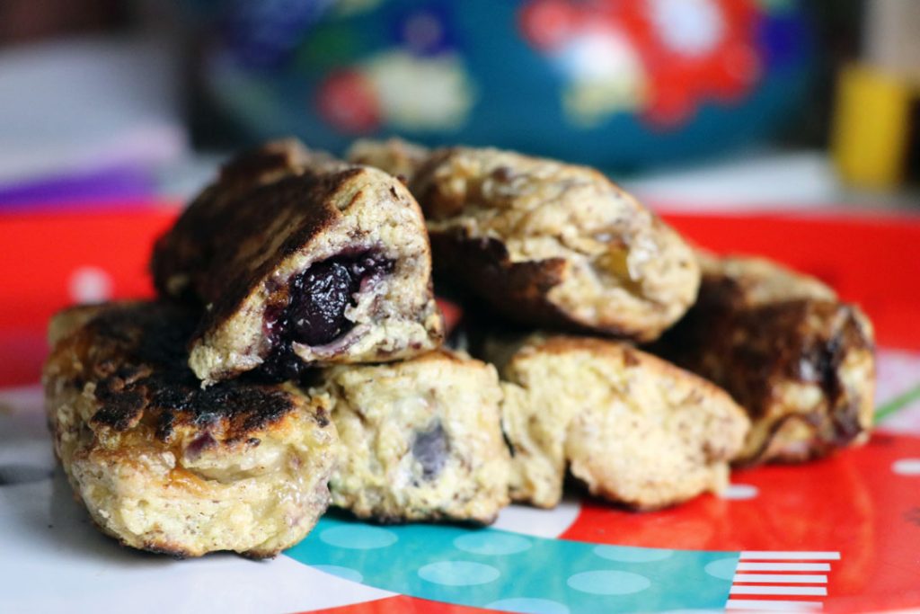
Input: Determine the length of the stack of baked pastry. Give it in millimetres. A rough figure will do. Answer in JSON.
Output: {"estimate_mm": 153}
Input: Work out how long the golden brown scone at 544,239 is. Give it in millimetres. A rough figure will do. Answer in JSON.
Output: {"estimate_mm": 69}
